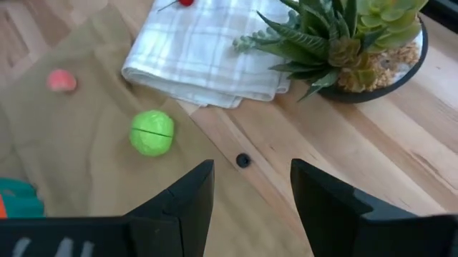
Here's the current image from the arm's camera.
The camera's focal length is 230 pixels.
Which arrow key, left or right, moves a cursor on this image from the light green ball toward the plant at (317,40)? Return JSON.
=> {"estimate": "right"}
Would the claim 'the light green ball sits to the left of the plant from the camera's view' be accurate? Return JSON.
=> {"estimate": "yes"}
